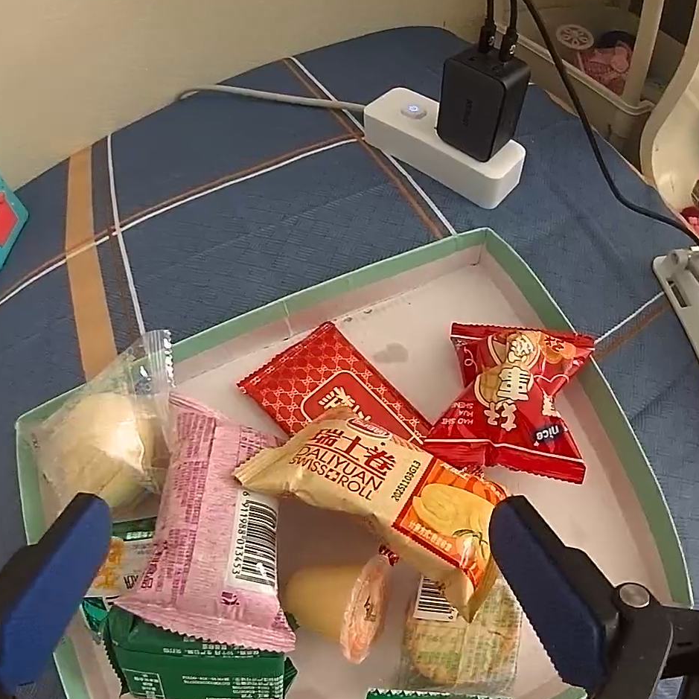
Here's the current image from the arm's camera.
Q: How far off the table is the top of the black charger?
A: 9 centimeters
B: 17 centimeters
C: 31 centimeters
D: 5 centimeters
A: A
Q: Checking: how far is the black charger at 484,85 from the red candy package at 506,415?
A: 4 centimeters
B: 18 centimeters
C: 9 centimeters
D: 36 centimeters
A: B
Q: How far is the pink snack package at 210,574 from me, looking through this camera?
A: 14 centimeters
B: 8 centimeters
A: A
